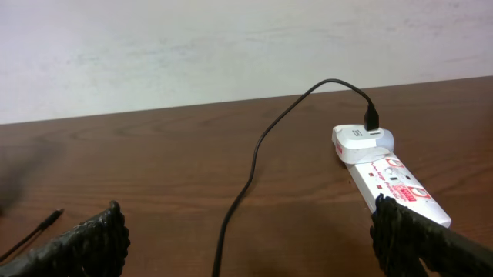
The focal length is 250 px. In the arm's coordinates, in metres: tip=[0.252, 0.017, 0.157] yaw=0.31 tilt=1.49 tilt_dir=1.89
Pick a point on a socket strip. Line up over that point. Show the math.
Socket strip: at (397, 185)
Where the gripper would land: below the image
Error right in the image ≈ 0.159 m
Error up in the image ≈ 0.156 m
Image right, in the arm's axes = (cos(yaw), sin(yaw)) = (cos(0.31), sin(0.31)) = (0.952, 0.305)
Image up, in the arm's axes = (-sin(yaw), cos(yaw)) = (-0.305, 0.952)
Move = error right × image right + error up × image up = 0.159 × (0.952, 0.305) + 0.156 × (-0.305, 0.952) = (0.104, 0.197) m
New position = tip + move = (0.252, 0.017) + (0.104, 0.197) = (0.356, 0.214) m
Length of the move = √(0.104² + 0.197²) = 0.223 m
Lined up before moving (within 0.02 m)? 0.223 ≥ 0.02, so no
